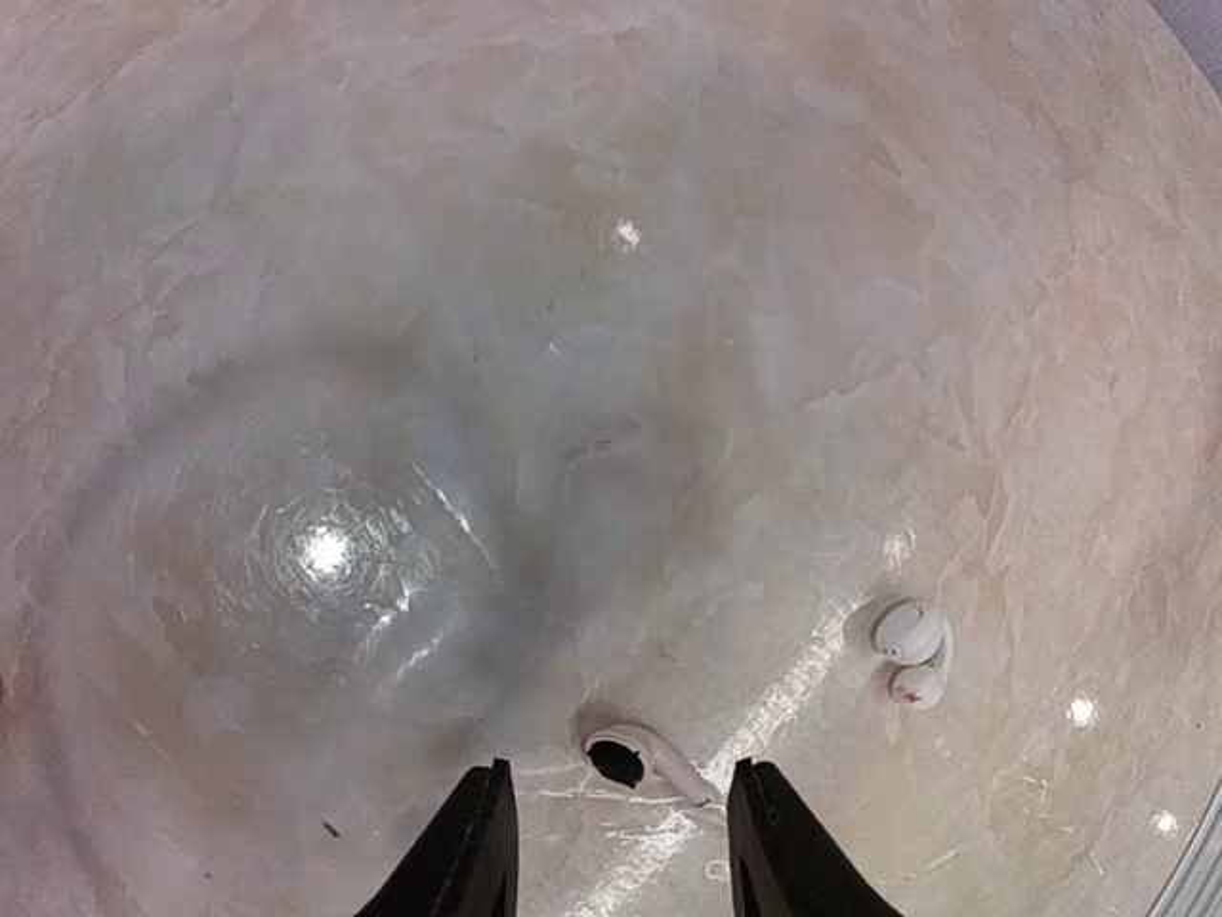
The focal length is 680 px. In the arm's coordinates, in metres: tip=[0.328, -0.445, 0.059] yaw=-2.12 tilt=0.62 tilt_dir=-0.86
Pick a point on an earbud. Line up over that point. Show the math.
Earbud: at (625, 753)
Where the gripper would land: (572, 717)
Gap right in the image ≈ 0.012 m
Gap up in the image ≈ -0.009 m
Image right, in the arm's axes = (cos(yaw), sin(yaw)) = (cos(-2.12), sin(-2.12)) = (-0.522, -0.853)
Image up, in the arm's axes = (-sin(yaw), cos(yaw)) = (0.853, -0.522)
Move = gap right * image right + gap up * image up = 0.012 * (-0.522, -0.853) + (-0.009) * (0.853, -0.522) = (-0.014, -0.006) m
New position = tip + move = (0.328, -0.445) + (-0.014, -0.006) = (0.314, -0.451) m
Length of the move = sqrt((-0.014)^2 + (-0.006)^2) = 0.015 m
Lined up before the move (within 0.02 m)? 0.015 < 0.02, so yes
